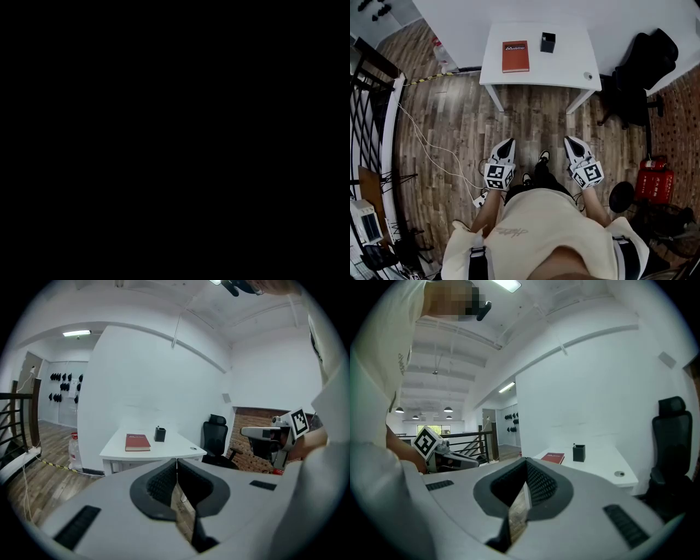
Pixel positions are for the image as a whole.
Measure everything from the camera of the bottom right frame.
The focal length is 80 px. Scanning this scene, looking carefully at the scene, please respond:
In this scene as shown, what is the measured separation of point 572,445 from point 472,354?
11.549 feet

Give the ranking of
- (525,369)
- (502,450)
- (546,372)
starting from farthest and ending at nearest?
1. (502,450)
2. (525,369)
3. (546,372)

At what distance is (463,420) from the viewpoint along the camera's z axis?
542.3cm

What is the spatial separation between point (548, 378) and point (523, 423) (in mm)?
791

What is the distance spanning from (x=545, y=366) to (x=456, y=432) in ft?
23.317

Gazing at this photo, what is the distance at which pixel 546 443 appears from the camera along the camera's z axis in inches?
43.06

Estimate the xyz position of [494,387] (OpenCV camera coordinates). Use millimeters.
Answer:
(-758, -804, 1917)

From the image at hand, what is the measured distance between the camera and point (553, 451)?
2.813ft

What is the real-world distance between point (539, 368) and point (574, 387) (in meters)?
0.622

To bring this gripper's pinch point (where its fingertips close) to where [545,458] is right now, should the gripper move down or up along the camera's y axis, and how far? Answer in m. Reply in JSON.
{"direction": "down", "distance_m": 0.284}

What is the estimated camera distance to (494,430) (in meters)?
2.174

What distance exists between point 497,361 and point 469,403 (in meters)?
2.877

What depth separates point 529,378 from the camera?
1.289 m

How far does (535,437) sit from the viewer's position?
1.215 meters

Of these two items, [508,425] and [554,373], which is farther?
[508,425]

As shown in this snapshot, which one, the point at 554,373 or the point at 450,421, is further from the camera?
the point at 450,421

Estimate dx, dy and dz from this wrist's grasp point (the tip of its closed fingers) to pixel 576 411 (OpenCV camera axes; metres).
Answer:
(0.584, -0.139, 0.742)

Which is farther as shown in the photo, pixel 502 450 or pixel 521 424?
pixel 502 450

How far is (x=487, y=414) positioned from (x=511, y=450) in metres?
2.212

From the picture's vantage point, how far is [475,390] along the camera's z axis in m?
3.146

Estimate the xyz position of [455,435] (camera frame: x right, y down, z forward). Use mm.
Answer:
(-1511, 354, 1447)

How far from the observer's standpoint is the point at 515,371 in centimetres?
142.5

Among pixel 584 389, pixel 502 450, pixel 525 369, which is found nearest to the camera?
pixel 584 389

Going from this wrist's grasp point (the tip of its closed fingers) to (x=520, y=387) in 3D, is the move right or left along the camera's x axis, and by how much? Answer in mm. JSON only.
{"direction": "left", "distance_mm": 99}

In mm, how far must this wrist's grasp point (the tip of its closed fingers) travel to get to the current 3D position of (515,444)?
4105

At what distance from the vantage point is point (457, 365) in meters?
2.243

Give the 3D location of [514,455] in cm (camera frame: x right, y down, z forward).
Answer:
(-40.8, 130.8, 283.7)
